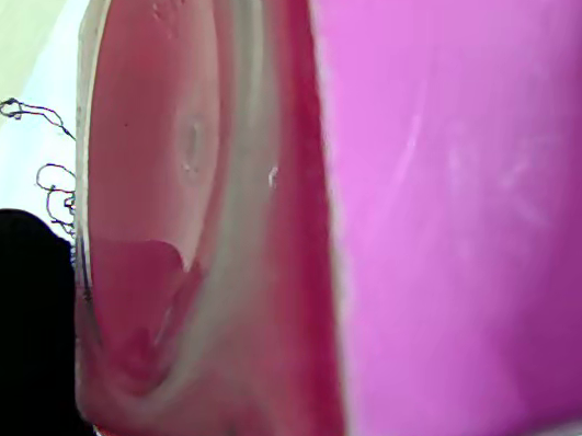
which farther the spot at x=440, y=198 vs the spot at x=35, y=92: The spot at x=35, y=92
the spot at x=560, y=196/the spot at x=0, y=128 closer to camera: The spot at x=560, y=196
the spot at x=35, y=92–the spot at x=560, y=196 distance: 26 inches
